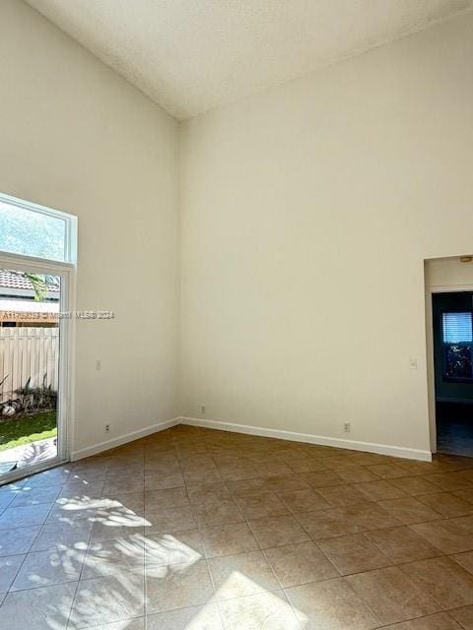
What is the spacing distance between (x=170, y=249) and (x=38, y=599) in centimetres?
458

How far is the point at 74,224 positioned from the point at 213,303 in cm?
224

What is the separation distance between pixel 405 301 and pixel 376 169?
1693 mm

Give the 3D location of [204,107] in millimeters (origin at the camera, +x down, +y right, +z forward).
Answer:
(-3279, -506, 5656)

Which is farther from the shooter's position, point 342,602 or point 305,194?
point 305,194

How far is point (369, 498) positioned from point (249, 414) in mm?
2256

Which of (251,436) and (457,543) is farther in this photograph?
(251,436)

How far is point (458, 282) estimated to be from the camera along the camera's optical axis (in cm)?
424

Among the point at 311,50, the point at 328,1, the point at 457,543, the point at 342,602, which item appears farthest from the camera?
the point at 311,50

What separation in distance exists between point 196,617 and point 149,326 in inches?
152

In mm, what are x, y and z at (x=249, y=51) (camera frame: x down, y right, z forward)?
(-3304, 167, 4484)

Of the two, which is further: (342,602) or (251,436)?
(251,436)

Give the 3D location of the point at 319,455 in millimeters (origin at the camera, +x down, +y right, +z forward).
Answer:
(1693, 1004, 4312)

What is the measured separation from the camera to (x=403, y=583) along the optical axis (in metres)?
2.12

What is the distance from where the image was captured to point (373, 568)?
225 centimetres

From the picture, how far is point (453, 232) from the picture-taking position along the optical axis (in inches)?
159

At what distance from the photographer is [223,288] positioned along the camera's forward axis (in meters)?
5.50

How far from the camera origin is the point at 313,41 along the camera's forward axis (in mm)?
4363

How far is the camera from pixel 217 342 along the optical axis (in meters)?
5.53

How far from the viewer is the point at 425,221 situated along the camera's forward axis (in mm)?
4168

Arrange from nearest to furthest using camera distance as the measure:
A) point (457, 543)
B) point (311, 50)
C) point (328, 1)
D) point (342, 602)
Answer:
point (342, 602) → point (457, 543) → point (328, 1) → point (311, 50)

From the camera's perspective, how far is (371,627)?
180cm

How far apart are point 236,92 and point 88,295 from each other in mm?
3685
